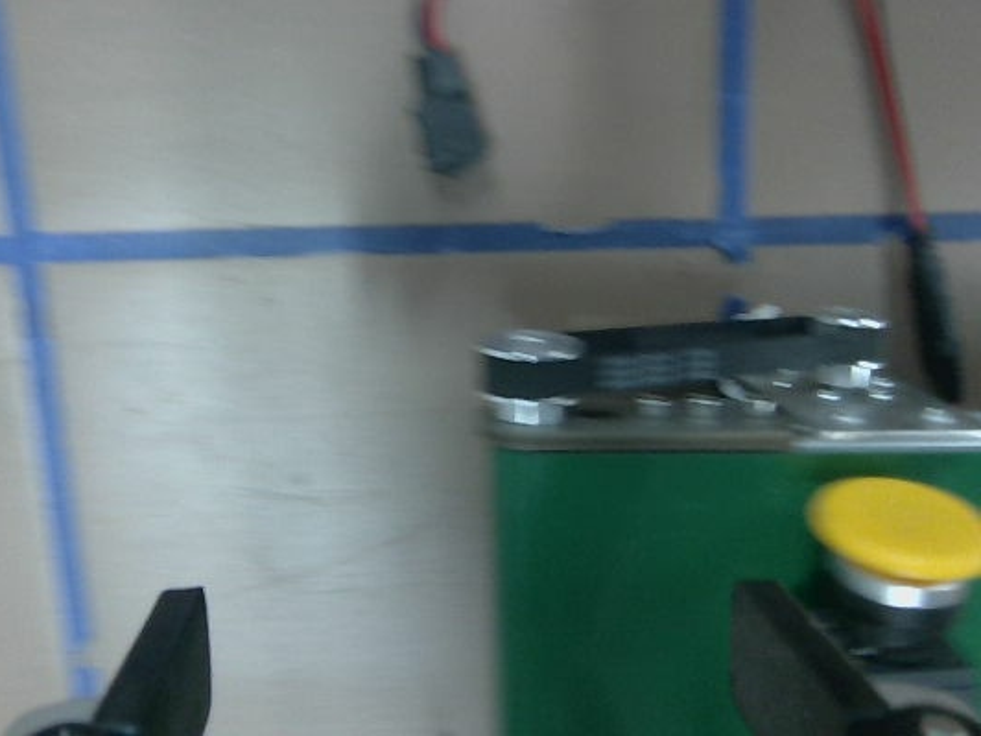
Q: Tell me whether the yellow button at (904, 532) is left or right of the end effector.
A: right
Q: Question for the scene: gripper goes 40 millimeters ahead in its facing direction — is the yellow button at (904, 532) still beyond it?
A: yep
